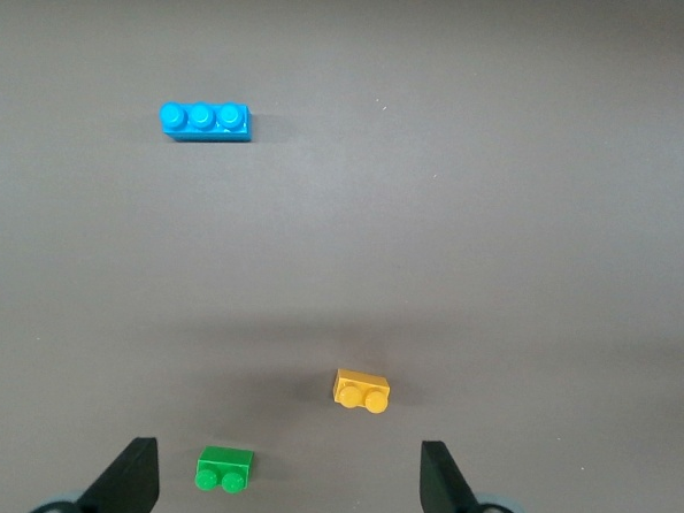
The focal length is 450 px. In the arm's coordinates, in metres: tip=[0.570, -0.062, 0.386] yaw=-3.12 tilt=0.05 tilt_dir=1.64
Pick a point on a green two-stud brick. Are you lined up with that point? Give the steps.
Green two-stud brick: pixel (222, 466)
Spot straight below the gripper: (310, 288)
Gap right in the image ≈ -0.111 m
Gap up in the image ≈ -0.208 m
Image right, in the arm's axes = (cos(yaw), sin(yaw)) = (cos(-3.12), sin(-3.12)) = (-1.000, -0.022)
Image up, in the arm's axes = (-sin(yaw), cos(yaw)) = (0.022, -1.000)
Move = gap right × image right + gap up × image up = -0.111 × (-1.000, -0.022) + (-0.208) × (0.022, -1.000) = (0.106, 0.210) m
Target = tip + move = (0.570, -0.062) + (0.106, 0.210) = (0.676, 0.148) m
Distance to move = √(0.106² + 0.210²) = 0.235 m
Lined up (within 0.02 m)? 0.235 ≥ 0.02, so no
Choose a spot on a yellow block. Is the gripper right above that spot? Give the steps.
Yellow block: pixel (355, 388)
Spot straight below the gripper: (310, 288)
Gap right in the image ≈ 0.052 m
Gap up in the image ≈ -0.113 m
Image right, in the arm's axes = (cos(yaw), sin(yaw)) = (cos(-3.12), sin(-3.12)) = (-1.000, -0.022)
Image up, in the arm's axes = (-sin(yaw), cos(yaw)) = (0.022, -1.000)
Move = gap right × image right + gap up × image up = 0.052 × (-1.000, -0.022) + (-0.113) × (0.022, -1.000) = (-0.054, 0.112) m
Target = tip + move = (0.570, -0.062) + (-0.054, 0.112) = (0.516, 0.050) m
Distance to move = √((-0.054)² + 0.112²) = 0.124 m
Lined up (within 0.02 m)? 0.124 ≥ 0.02, so no
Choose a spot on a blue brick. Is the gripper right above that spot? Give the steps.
Blue brick: pixel (202, 121)
Spot straight below the gripper: (310, 288)
Gap right in the image ≈ -0.111 m
Gap up in the image ≈ 0.191 m
Image right, in the arm's axes = (cos(yaw), sin(yaw)) = (cos(-3.12), sin(-3.12)) = (-1.000, -0.022)
Image up, in the arm's axes = (-sin(yaw), cos(yaw)) = (0.022, -1.000)
Move = gap right × image right + gap up × image up = -0.111 × (-1.000, -0.022) + 0.191 × (0.022, -1.000) = (0.115, -0.189) m
Target = tip + move = (0.570, -0.062) + (0.115, -0.189) = (0.685, -0.251) m
Distance to move = √(0.115² + (-0.189)²) = 0.221 m
Lined up (within 0.02 m)? 0.221 ≥ 0.02, so no
